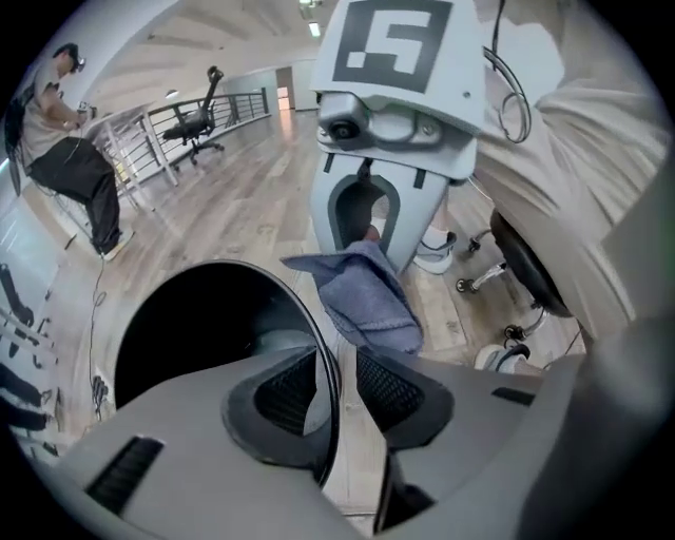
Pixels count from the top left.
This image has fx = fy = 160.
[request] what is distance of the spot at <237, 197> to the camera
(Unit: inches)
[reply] Somewhere near 26.4 inches.
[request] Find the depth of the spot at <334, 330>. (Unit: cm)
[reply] That's 33.5 centimetres.
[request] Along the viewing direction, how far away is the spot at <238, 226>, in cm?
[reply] 54.2 centimetres, roughly.
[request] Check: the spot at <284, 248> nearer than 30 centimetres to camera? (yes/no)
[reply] No.
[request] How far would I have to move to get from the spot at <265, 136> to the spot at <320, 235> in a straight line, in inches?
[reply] The distance is about 93.5 inches.
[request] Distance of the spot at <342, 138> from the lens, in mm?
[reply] Around 100 millimetres.
